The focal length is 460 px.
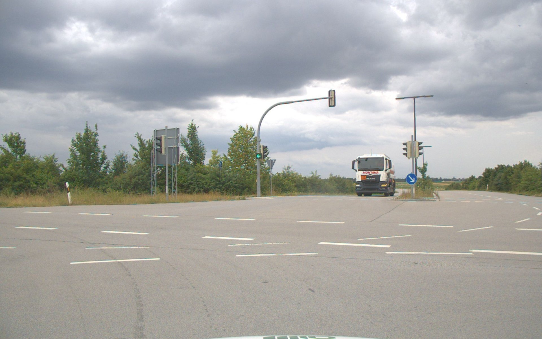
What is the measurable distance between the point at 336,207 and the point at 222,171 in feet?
53.7

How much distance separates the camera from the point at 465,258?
7.67 metres

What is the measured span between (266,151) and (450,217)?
23.8m

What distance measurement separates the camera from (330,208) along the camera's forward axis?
1845 centimetres

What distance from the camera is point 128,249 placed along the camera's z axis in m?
9.12

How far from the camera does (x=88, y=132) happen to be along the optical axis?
112 feet

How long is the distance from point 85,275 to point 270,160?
27714 millimetres

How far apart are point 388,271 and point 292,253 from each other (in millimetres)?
2109

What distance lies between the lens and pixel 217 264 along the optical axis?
7.53 m

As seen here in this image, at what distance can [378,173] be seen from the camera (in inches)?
1339

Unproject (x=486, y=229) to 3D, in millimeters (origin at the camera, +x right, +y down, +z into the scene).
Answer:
(5307, 1500, 11450)

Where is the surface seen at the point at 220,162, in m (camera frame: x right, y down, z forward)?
(-4.10, -0.34, 34.05)

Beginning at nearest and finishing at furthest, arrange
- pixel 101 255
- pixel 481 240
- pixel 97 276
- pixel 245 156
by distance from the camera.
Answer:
pixel 97 276, pixel 101 255, pixel 481 240, pixel 245 156

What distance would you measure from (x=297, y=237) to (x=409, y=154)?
18.6m

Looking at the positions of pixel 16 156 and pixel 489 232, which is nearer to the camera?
pixel 489 232

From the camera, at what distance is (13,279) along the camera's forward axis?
6635 mm

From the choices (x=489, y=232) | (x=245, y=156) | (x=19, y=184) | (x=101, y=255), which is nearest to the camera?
(x=101, y=255)

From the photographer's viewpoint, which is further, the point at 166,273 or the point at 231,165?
the point at 231,165

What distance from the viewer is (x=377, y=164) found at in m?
35.0

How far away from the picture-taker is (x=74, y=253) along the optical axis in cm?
887

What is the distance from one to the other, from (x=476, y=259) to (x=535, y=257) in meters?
1.01

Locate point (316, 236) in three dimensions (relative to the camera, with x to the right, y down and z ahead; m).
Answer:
(0.95, 1.54, 10.62)
